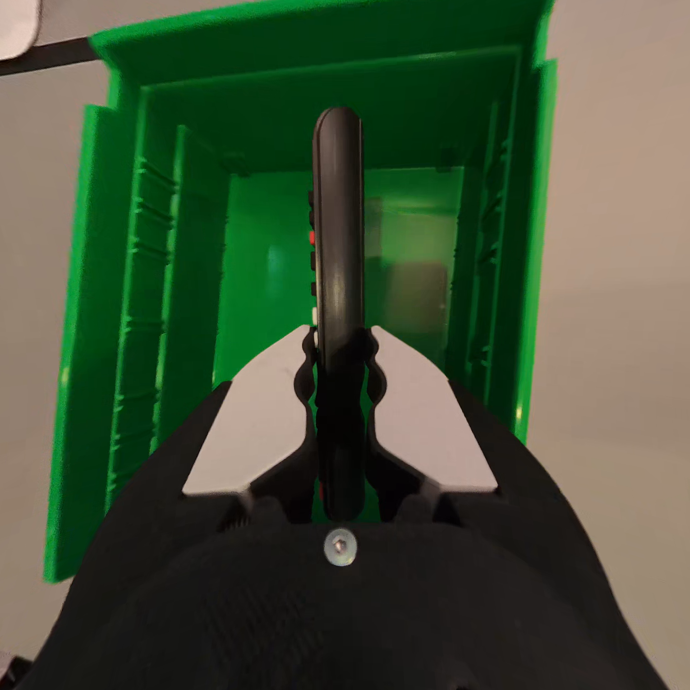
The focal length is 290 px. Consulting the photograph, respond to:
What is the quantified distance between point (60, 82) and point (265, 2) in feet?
1.00

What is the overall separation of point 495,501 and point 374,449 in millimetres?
28

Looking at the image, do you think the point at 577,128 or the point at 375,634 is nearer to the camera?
the point at 375,634

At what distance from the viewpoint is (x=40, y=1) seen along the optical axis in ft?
0.93

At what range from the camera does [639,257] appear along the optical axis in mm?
185

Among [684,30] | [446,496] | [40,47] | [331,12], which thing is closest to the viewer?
[446,496]

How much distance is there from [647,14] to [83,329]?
0.39 metres

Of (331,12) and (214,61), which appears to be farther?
(214,61)

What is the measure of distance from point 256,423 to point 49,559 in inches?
6.53

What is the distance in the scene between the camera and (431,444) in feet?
0.24

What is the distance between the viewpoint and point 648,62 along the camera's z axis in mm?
185

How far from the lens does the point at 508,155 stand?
130mm

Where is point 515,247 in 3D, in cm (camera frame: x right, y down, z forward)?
(6.9, -3.9, 11.6)

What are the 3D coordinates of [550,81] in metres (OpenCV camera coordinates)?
(0.075, -0.096, 0.105)

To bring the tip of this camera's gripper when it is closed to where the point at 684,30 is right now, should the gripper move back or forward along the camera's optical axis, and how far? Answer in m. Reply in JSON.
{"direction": "forward", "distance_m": 0.036}

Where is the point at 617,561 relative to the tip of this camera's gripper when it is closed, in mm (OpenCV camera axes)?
(177, 146, 41)

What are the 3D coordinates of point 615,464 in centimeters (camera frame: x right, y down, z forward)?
(17.5, 7.7, 18.7)

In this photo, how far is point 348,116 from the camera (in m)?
0.11

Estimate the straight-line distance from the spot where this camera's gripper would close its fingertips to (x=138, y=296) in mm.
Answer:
129

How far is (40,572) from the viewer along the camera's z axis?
0.28 m

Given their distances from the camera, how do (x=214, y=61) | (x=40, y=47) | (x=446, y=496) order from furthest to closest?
(x=40, y=47) → (x=214, y=61) → (x=446, y=496)

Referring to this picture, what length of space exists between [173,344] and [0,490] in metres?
0.29

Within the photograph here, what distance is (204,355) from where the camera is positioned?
8.92 inches

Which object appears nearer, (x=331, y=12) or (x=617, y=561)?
(x=331, y=12)

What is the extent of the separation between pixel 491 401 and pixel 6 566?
1.558 feet

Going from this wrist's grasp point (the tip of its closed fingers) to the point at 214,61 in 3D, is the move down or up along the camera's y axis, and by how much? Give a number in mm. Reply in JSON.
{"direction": "up", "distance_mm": 140}

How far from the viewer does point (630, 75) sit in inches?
7.35
